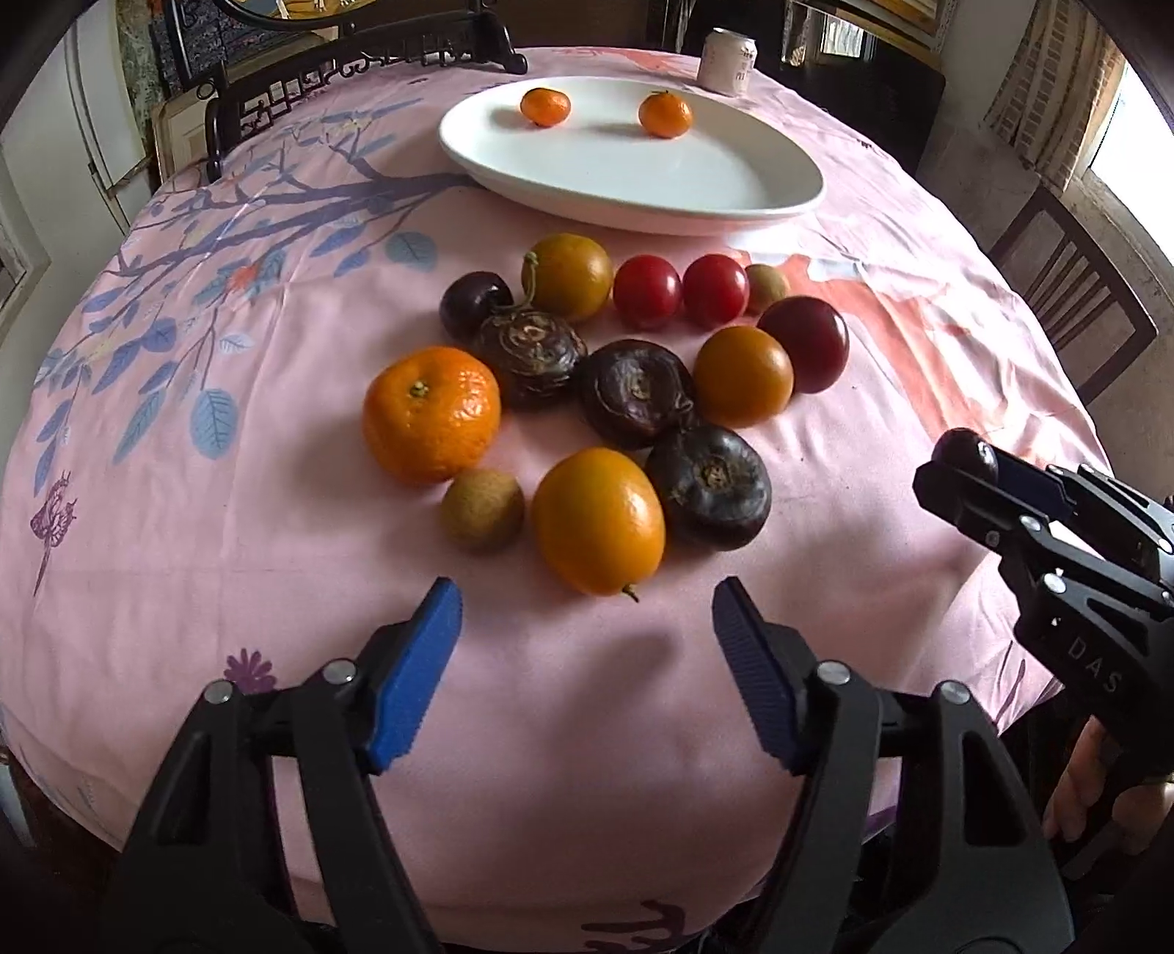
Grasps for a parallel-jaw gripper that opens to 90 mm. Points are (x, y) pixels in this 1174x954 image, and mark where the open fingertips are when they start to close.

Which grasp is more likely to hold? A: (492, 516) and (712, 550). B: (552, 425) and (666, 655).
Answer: B

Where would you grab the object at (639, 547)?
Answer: [[567, 440], [644, 641]]

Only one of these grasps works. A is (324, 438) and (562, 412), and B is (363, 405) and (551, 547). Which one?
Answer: A

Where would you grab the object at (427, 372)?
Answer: [[331, 451], [550, 450]]

